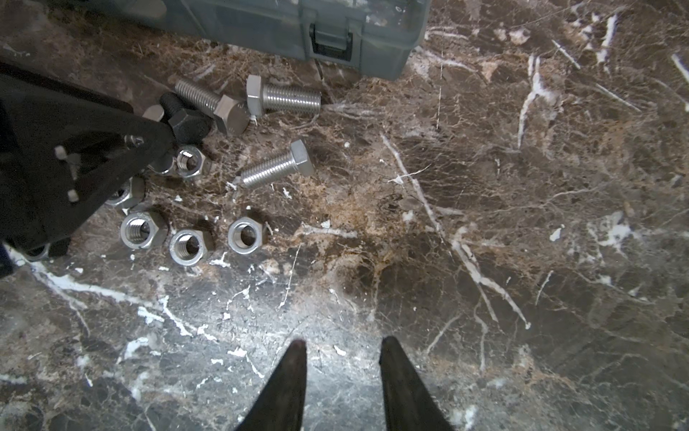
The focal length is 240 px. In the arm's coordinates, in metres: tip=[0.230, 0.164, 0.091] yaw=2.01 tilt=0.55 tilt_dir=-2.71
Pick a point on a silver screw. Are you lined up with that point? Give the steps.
Silver screw: at (293, 162)
Where the gripper would land: (343, 298)
Gap right in the image ≈ -0.034 m
Gap up in the image ≈ 0.089 m
Image right, in the arm's axes = (cos(yaw), sin(yaw)) = (cos(2.01), sin(2.01)) = (-0.425, 0.905)
Image up, in the arm's axes = (-sin(yaw), cos(yaw)) = (-0.905, -0.425)
Move = gap right · image right + gap up · image up = -0.034 · (-0.425, 0.905) + 0.089 · (-0.905, -0.425) = (-0.066, -0.069) m
New position = tip + move = (0.230, 0.164) + (-0.066, -0.069) = (0.164, 0.095) m
Length of the move = √((-0.066)² + (-0.069)²) = 0.095 m
Lined up (within 0.02 m)? 0.095 ≥ 0.02, so no
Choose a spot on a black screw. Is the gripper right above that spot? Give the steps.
Black screw: at (190, 124)
Where the gripper would land: (343, 298)
Gap right in the image ≈ -0.107 m
Gap up in the image ≈ 0.114 m
Image right, in the arm's axes = (cos(yaw), sin(yaw)) = (cos(2.01), sin(2.01)) = (-0.425, 0.905)
Image up, in the arm's axes = (-sin(yaw), cos(yaw)) = (-0.905, -0.425)
Move = gap right · image right + gap up · image up = -0.107 · (-0.425, 0.905) + 0.114 · (-0.905, -0.425) = (-0.058, -0.145) m
New position = tip + move = (0.230, 0.164) + (-0.058, -0.145) = (0.172, 0.019) m
Length of the move = √((-0.058)² + (-0.145)²) = 0.156 m
Lined up (within 0.02 m)? 0.156 ≥ 0.02, so no
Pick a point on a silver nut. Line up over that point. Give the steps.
Silver nut: at (144, 226)
Where the gripper would land: (343, 298)
Gap right in the image ≈ -0.145 m
Gap up in the image ≈ 0.048 m
Image right, in the arm's axes = (cos(yaw), sin(yaw)) = (cos(2.01), sin(2.01)) = (-0.425, 0.905)
Image up, in the arm's axes = (-sin(yaw), cos(yaw)) = (-0.905, -0.425)
Move = gap right · image right + gap up · image up = -0.145 · (-0.425, 0.905) + 0.048 · (-0.905, -0.425) = (0.018, -0.152) m
New position = tip + move = (0.230, 0.164) + (0.018, -0.152) = (0.248, 0.012) m
Length of the move = √(0.018² + (-0.152)²) = 0.153 m
Lined up already (within 0.02 m)? 0.153 ≥ 0.02, so no
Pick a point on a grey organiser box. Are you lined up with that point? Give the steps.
Grey organiser box: at (364, 35)
Where the gripper would land: (343, 298)
Gap right in the image ≈ 0.012 m
Gap up in the image ≈ 0.152 m
Image right, in the arm's axes = (cos(yaw), sin(yaw)) = (cos(2.01), sin(2.01)) = (-0.425, 0.905)
Image up, in the arm's axes = (-sin(yaw), cos(yaw)) = (-0.905, -0.425)
Move = gap right · image right + gap up · image up = 0.012 · (-0.425, 0.905) + 0.152 · (-0.905, -0.425) = (-0.143, -0.054) m
New position = tip + move = (0.230, 0.164) + (-0.143, -0.054) = (0.087, 0.110) m
Length of the move = √((-0.143)² + (-0.054)²) = 0.153 m
Lined up (within 0.02 m)? 0.153 ≥ 0.02, so no
